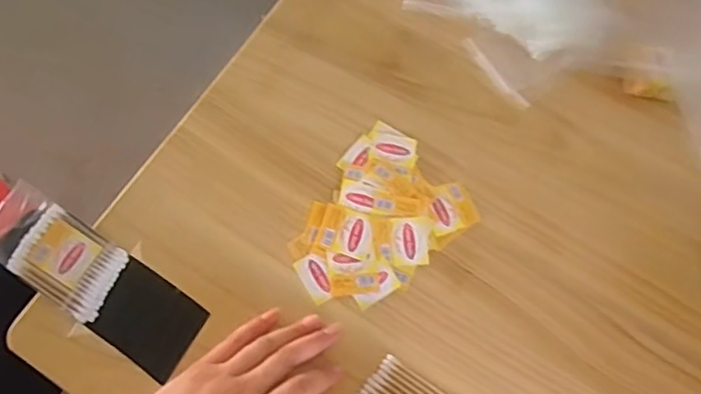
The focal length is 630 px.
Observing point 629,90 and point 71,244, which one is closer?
point 71,244

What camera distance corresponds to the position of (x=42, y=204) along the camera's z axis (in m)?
0.479

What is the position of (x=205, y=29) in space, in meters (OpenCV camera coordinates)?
(-0.316, -0.366, 1.343)

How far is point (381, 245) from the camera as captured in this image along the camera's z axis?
1.704 ft

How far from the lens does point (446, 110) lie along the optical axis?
0.574 m

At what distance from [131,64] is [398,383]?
3.583ft

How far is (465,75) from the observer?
1.913 ft

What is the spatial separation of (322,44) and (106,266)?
0.275m

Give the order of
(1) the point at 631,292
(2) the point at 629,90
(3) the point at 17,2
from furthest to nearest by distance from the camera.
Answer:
1. (3) the point at 17,2
2. (2) the point at 629,90
3. (1) the point at 631,292

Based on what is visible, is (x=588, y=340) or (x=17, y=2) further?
(x=17, y=2)

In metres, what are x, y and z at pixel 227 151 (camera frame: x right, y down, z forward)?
(-0.106, -0.039, 0.531)

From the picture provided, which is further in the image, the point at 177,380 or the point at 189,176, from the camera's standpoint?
the point at 189,176

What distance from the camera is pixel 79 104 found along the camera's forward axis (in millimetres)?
1287

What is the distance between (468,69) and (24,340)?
1.433 feet

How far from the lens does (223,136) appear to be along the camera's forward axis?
53.4cm

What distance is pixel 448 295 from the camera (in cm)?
52.0

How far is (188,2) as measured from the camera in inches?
51.79

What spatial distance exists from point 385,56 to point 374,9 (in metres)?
0.050

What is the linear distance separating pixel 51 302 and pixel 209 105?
20.7cm

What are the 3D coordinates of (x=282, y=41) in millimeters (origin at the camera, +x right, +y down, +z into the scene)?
(-63, -143, 574)

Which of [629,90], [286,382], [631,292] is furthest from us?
[629,90]

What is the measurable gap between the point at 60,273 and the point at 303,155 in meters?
0.220

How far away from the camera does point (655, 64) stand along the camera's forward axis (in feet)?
1.968
